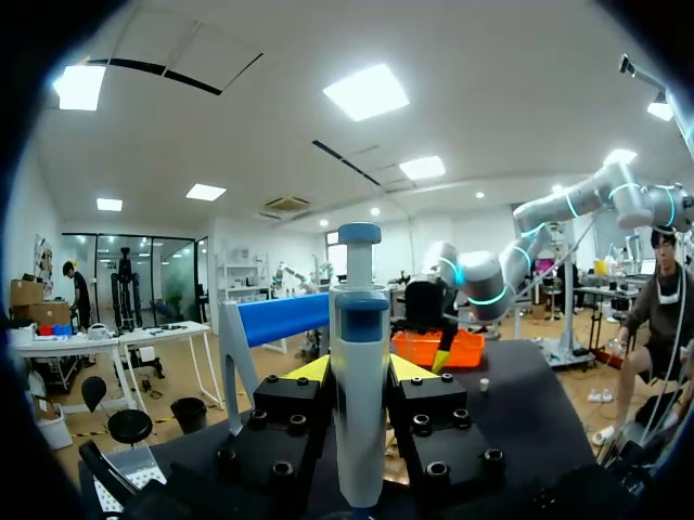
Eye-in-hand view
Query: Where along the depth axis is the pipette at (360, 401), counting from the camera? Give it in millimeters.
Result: about 82 millimeters
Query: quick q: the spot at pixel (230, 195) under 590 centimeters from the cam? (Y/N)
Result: Y
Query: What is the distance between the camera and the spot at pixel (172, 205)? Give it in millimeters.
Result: about 3118 millimeters
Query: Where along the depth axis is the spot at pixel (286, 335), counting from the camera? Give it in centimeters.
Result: about 36.9 centimeters
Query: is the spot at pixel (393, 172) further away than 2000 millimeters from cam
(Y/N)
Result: Y
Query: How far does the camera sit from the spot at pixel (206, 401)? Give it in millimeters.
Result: about 1520 millimeters
